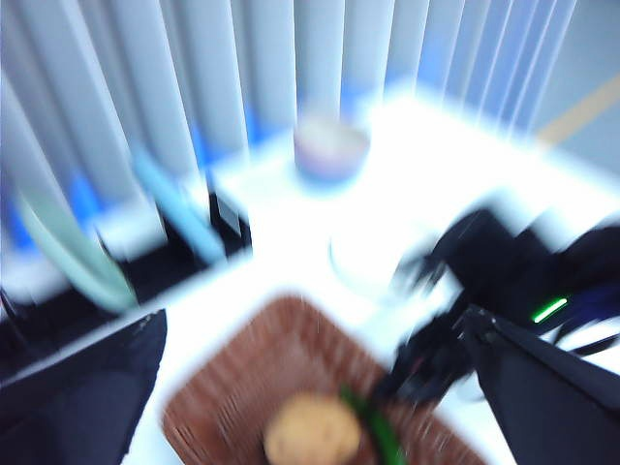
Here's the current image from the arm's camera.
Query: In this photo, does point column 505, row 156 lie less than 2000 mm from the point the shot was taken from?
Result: Yes.
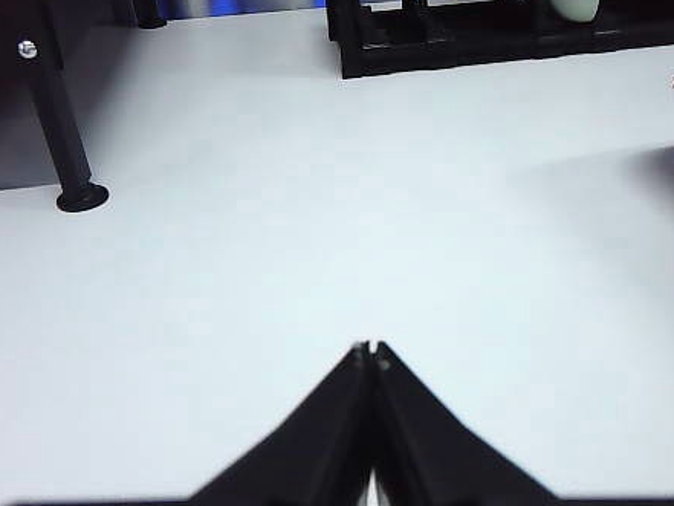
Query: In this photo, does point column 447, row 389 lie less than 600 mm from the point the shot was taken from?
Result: Yes.
